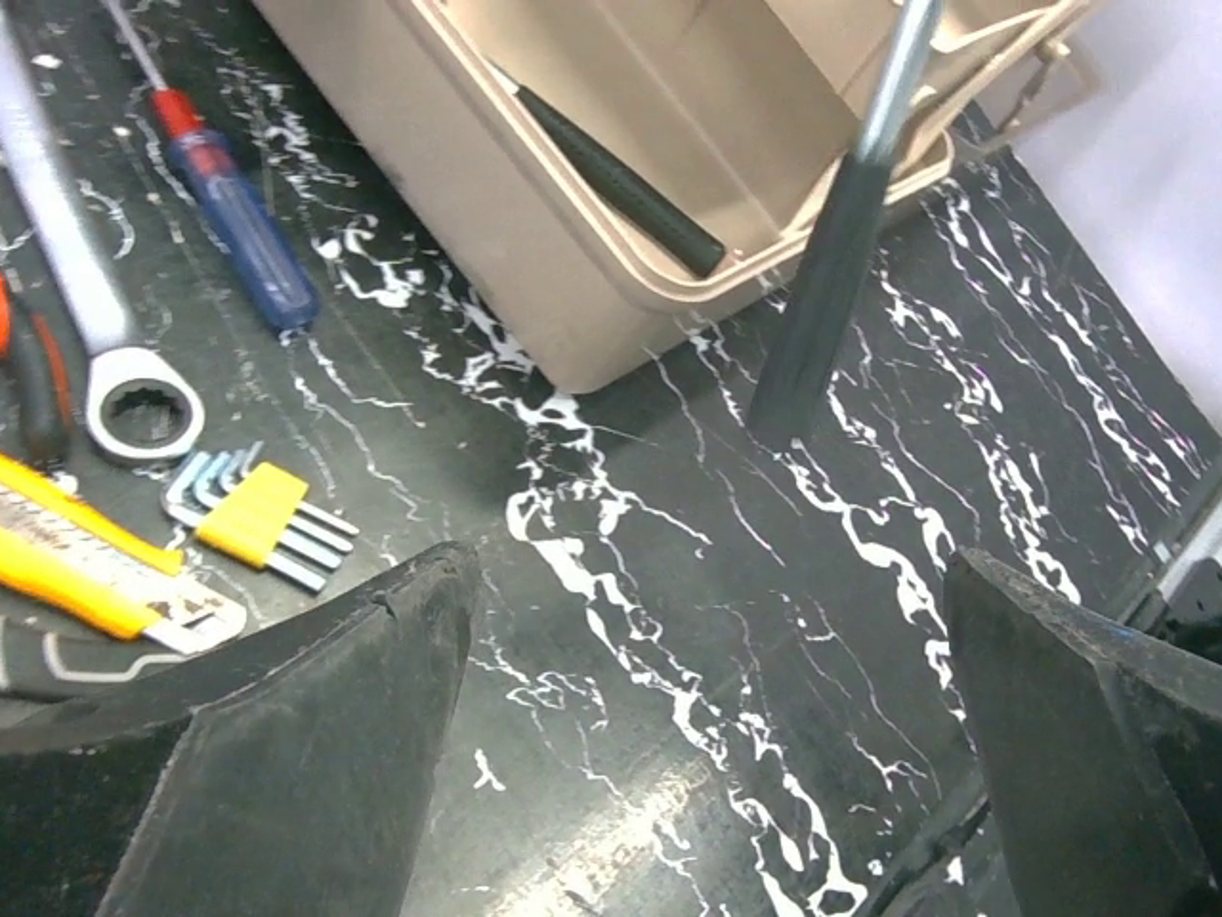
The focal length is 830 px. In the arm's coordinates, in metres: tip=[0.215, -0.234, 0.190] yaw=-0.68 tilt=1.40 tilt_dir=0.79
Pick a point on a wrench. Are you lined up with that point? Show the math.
Wrench: pixel (142, 390)
Going straight down, the gripper lands at: (457, 729)
Offset right in the picture ≈ -0.122 m
Offset up in the picture ≈ 0.095 m
Picture right, in the arm's axes = (cos(yaw), sin(yaw)) = (cos(-0.68), sin(-0.68)) = (0.778, -0.629)
Picture up, in the arm's axes = (-sin(yaw), cos(yaw)) = (0.629, 0.778)
Move = offset right · picture right + offset up · picture up = -0.122 · (0.778, -0.629) + 0.095 · (0.629, 0.778) = (-0.035, 0.151) m
New position = tip + move = (0.215, -0.234) + (-0.035, 0.151) = (0.180, -0.083) m
Distance to move = √((-0.035)² + 0.151²) = 0.155 m
Lined up (within 0.02 m)? 0.155 ≥ 0.02, so no
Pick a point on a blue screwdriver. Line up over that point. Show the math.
Blue screwdriver: pixel (231, 205)
Going straight down, the gripper lands at: (457, 729)
Offset right in the picture ≈ -0.116 m
Offset up in the picture ≈ 0.175 m
Picture right, in the arm's axes = (cos(yaw), sin(yaw)) = (cos(-0.68), sin(-0.68)) = (0.778, -0.629)
Picture up, in the arm's axes = (-sin(yaw), cos(yaw)) = (0.629, 0.778)
Move = offset right · picture right + offset up · picture up = -0.116 · (0.778, -0.629) + 0.175 · (0.629, 0.778) = (0.020, 0.209) m
New position = tip + move = (0.215, -0.234) + (0.020, 0.209) = (0.235, -0.025) m
Distance to move = √(0.020² + 0.209²) = 0.210 m
Lined up before moving (within 0.02 m)? 0.210 ≥ 0.02, so no
